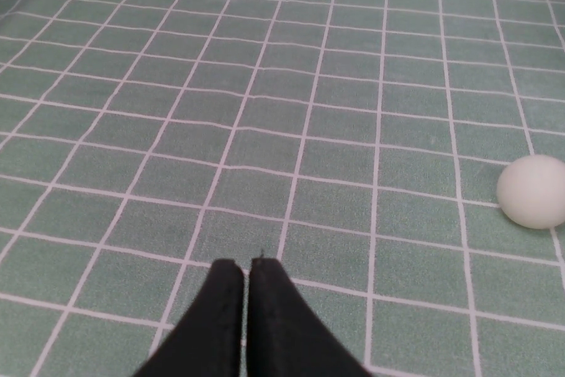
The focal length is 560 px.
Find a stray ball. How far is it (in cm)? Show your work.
Pixel: (539, 191)
Edge pixels: (538, 154), (538, 229)
Apparent size = 229 - 154 = 75 px
Real size: about 3.8 cm
Depth = focal length * real size / apparent size = 560 * 3.8 / 75 = 28.4 cm
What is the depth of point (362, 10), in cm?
47.1
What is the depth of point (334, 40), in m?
0.437
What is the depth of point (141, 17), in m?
0.464
